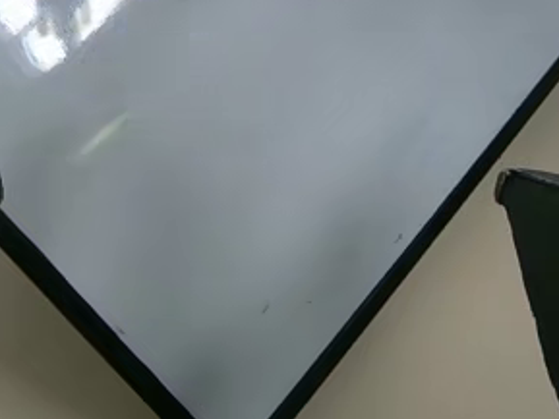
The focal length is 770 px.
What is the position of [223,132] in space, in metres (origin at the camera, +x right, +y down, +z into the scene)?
(-0.012, -0.016, 0.160)

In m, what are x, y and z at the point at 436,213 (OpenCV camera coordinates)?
(0.035, 0.001, 0.181)

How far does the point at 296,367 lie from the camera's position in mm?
161

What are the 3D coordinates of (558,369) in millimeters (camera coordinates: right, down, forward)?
(33, 19, 97)

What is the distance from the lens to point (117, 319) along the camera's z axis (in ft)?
0.480

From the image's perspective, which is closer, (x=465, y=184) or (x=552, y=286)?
(x=552, y=286)

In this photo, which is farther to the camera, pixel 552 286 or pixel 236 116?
pixel 236 116

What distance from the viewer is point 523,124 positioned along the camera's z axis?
198mm

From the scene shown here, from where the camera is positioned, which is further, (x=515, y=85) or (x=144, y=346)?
(x=515, y=85)

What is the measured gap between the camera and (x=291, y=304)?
16.2cm

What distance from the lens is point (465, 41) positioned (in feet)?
0.629

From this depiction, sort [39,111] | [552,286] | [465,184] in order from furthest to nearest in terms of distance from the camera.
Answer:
1. [465,184]
2. [39,111]
3. [552,286]

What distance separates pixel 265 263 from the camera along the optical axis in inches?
6.35

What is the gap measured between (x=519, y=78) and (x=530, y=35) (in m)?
0.013

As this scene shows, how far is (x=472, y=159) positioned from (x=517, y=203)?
0.083m

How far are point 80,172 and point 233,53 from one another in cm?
4.3

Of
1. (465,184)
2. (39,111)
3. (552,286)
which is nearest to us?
(552,286)

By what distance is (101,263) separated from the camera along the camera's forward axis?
0.146 metres

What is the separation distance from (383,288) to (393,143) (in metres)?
0.033

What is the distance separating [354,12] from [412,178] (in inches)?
1.60

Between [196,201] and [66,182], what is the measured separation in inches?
1.05

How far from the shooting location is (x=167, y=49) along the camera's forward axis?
0.509 feet

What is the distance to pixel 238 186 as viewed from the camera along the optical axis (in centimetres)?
16.0
